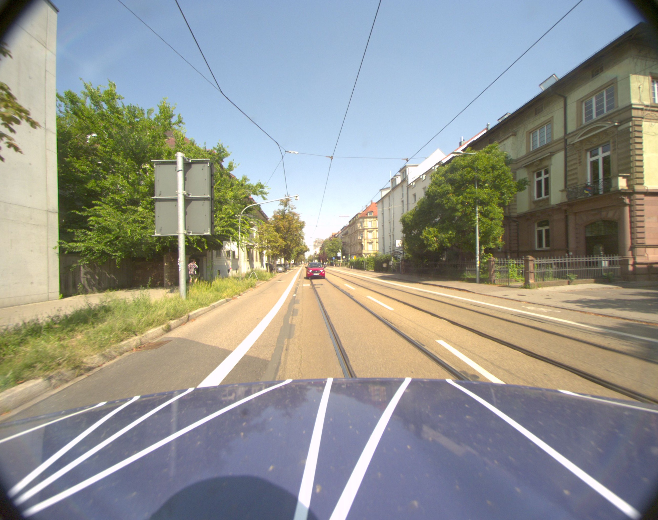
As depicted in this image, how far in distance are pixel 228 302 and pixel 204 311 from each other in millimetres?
2390

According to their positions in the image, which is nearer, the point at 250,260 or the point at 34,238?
the point at 34,238

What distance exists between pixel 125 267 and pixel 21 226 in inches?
231

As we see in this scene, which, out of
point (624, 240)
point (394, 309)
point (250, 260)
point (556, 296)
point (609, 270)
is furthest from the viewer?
point (250, 260)

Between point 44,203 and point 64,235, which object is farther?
point 64,235

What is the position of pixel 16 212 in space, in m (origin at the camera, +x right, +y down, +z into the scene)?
(-11.15, -1.80, 8.22)

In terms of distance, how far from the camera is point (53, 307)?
8.72 m

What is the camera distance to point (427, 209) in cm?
1748

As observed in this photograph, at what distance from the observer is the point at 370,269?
138ft

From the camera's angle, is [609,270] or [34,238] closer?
[34,238]

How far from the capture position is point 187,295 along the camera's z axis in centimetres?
993

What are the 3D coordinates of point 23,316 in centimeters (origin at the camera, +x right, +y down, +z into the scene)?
(-971, 171, 731)

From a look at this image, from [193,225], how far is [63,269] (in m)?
6.66

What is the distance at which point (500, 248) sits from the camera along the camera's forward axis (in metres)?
16.1

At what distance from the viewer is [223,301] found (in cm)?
1012

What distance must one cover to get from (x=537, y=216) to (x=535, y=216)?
421 millimetres

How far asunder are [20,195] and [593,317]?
20192 millimetres

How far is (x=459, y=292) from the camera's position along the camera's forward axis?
13.6 metres

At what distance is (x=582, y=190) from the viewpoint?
1448 centimetres

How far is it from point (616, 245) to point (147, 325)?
22.1m

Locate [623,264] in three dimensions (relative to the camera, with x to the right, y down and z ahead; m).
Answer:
(15.81, 0.08, 12.47)

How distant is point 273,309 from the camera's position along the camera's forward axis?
28.1ft

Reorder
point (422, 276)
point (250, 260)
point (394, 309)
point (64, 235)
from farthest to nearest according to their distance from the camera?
point (250, 260)
point (422, 276)
point (64, 235)
point (394, 309)
